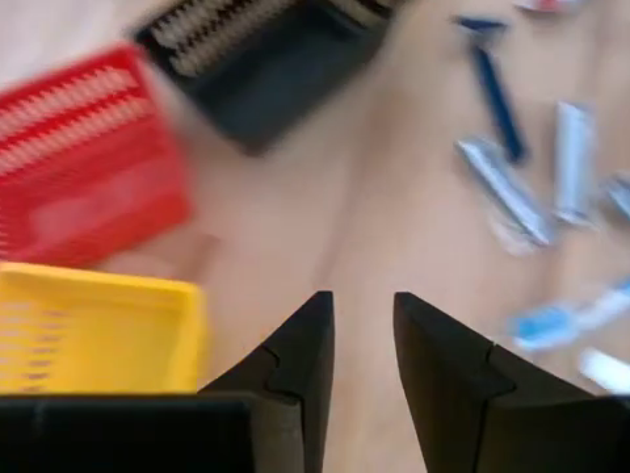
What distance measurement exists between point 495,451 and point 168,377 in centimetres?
22.7

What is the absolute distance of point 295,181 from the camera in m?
0.28

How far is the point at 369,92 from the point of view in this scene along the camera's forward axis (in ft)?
1.00

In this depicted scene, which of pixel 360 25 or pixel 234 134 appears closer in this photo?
pixel 234 134

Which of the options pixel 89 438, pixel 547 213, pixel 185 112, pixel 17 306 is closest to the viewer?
pixel 89 438

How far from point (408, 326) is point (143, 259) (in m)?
0.23

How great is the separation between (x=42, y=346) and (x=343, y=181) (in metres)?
0.20

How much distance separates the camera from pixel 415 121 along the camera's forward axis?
29.3 centimetres

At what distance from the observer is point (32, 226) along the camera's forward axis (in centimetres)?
29.0

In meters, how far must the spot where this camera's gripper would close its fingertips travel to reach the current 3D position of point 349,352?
0.14

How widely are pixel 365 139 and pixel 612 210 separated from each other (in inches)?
6.41

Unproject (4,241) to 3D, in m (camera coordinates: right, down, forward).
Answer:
(-0.204, 0.003, 0.283)

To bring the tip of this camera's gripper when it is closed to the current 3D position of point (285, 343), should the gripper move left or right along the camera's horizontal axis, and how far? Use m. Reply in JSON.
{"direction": "left", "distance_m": 0.018}

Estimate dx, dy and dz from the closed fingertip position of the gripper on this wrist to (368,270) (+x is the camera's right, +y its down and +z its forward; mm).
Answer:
(20, 0, 151)

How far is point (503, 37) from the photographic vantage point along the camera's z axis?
31.1 centimetres

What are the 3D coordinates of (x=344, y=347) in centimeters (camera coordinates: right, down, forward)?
(1.7, 6.4, 24.6)

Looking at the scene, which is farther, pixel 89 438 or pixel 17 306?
pixel 17 306

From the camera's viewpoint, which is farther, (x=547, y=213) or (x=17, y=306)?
(x=547, y=213)

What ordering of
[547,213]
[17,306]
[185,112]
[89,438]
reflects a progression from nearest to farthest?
1. [89,438]
2. [17,306]
3. [547,213]
4. [185,112]

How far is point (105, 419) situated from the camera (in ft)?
0.11

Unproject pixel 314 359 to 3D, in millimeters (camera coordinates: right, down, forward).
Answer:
(0, 21, 71)

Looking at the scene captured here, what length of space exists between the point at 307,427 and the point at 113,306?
0.22 m

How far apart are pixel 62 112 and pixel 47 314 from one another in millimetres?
131

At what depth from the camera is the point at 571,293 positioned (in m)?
0.24

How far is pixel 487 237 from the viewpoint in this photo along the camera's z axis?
26.1cm

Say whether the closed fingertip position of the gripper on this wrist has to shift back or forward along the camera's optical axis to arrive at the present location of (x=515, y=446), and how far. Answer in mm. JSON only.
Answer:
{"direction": "back", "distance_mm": 59}

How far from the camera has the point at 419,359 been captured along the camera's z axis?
82 mm
